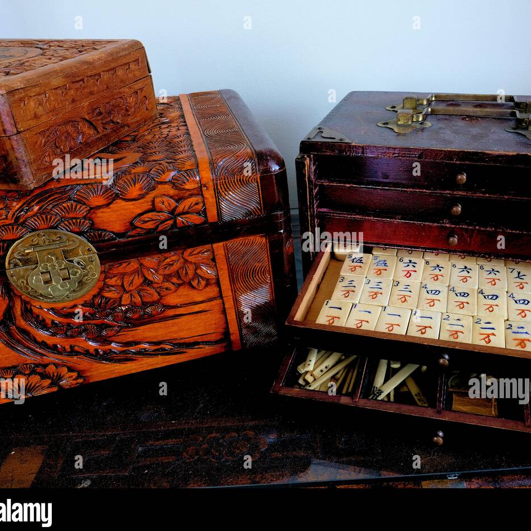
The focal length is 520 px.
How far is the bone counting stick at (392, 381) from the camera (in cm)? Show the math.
Endpoints: (375, 399), (415, 364)
Physical size: about 4.1 cm
Size in pixels = sqrt((415 - 375)^2 + (399 - 364)^2) = 53 px
Distance = focal length * physical size / size in pixels = 520 * 4.1 / 53 = 40.2 cm
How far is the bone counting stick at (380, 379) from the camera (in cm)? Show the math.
Endpoints: (384, 359), (378, 398)
Physical size: about 3.1 cm
Size in pixels = sqrt((384 - 378)^2 + (398 - 359)^2) = 39 px
Distance = focal length * physical size / size in pixels = 520 * 3.1 / 39 = 41.3 cm
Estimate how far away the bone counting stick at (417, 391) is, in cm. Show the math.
Endpoints: (407, 378), (425, 407)
Physical size: about 2.7 cm
Size in pixels = sqrt((425 - 407)^2 + (407 - 378)^2) = 34 px
Distance = focal length * physical size / size in pixels = 520 * 2.7 / 34 = 41.3 cm
